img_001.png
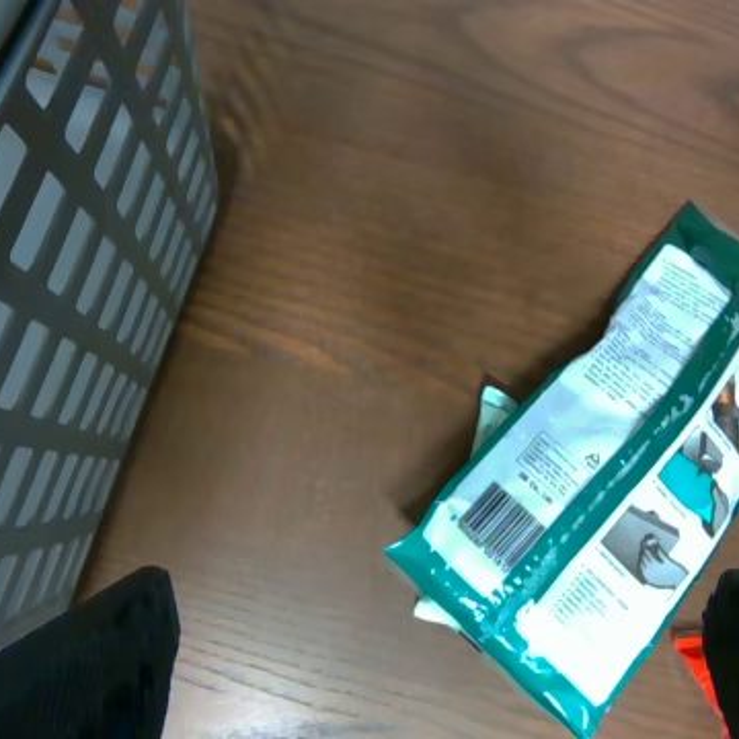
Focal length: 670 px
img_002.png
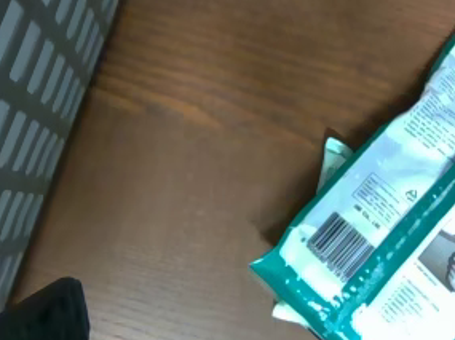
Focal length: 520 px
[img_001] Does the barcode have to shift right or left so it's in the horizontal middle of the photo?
left
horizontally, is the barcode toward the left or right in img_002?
right
